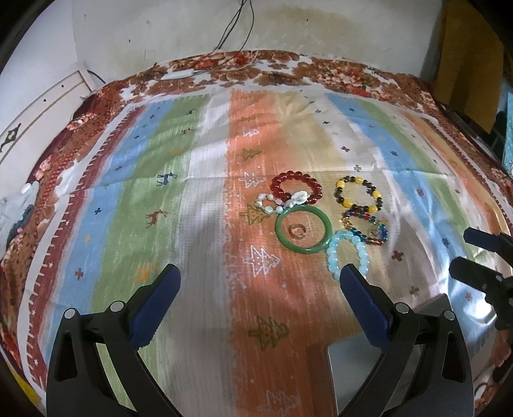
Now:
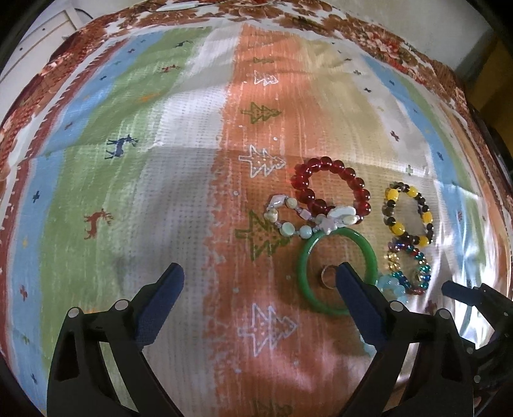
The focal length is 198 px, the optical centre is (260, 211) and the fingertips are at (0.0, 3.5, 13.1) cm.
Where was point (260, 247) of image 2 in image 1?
[253, 219]
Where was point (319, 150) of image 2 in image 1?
[286, 169]
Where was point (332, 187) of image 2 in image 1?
[296, 187]
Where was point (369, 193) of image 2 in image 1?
[321, 185]
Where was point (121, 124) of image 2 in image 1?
[164, 166]
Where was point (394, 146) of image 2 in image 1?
[343, 155]
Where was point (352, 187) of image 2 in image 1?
[309, 184]
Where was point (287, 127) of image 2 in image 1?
[265, 159]
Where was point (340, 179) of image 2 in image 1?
[301, 182]
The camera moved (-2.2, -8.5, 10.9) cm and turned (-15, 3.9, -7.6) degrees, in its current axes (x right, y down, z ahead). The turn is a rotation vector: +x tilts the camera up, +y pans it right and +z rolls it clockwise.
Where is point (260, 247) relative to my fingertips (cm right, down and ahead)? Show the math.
In image 1: (253, 219)
Lens distortion: small
Corrected for the turn = (253, 219) rotated by (15, -3.9, 7.6) degrees = (242, 165)
Shift in y = 165 - 247 = -82 px
Pixels from centre = 165 - 211 = -46 px
Depth = (focal length * move down - pixels from centre * move ahead) / shift = (198 * (-8.5) - (-46) * 10.9) / (-82) = (-1683 - (-501.4)) / (-82) = -1181.6 / (-82) = 14.4 cm
Right of the camera = (x - centre x) * depth / focal length = (260 - 260) * 14.4 / 198 = 0.0 cm
Down from the camera = (y - centre y) * depth / focal length = (247 - 211) * 14.4 / 198 = 2.6 cm
From the fingertips = (right, down, depth) - fingertips = (0.0, 2.6, 14.4) - (0.0, 3.5, 13.1) = (0.0, -0.9, 1.3) cm
Between the fingers? no
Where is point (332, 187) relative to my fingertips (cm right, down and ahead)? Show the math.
In image 1: (296, 187)
Lens distortion: small
Corrected for the turn = (296, 187) rotated by (15, -3.9, 7.6) degrees = (291, 137)
Shift in y = 137 - 187 = -50 px
Pixels from centre = 137 - 211 = -74 px
Depth = (focal length * move down - pixels from centre * move ahead) / shift = (198 * (-8.5) - (-74) * 10.9) / (-50) = (-1683 - (-806.6)) / (-50) = -876.4 / (-50) = 17.5 cm
Right of the camera ≈ 6.8 cm
Down from the camera ≈ -2.3 cm
From the fingertips = (right, down, depth) - fingertips = (6.8, -2.3, 17.5) - (0.0, 3.5, 13.1) = (6.8, -5.8, 4.4) cm
Between the fingers? no
